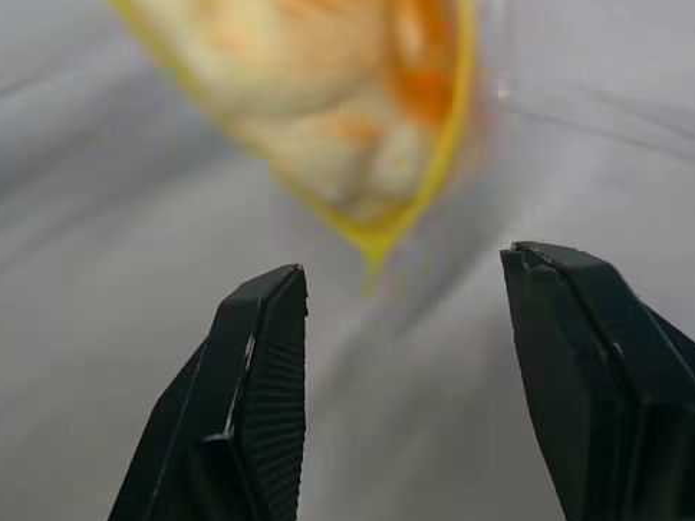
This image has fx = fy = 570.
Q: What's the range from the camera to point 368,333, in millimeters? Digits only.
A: 171
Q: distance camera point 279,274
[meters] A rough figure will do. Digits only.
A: 0.09
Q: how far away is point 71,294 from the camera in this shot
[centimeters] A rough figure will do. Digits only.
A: 21
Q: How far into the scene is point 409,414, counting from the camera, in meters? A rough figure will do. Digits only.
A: 0.14
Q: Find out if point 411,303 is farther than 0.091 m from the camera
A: yes
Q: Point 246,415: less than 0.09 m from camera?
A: yes
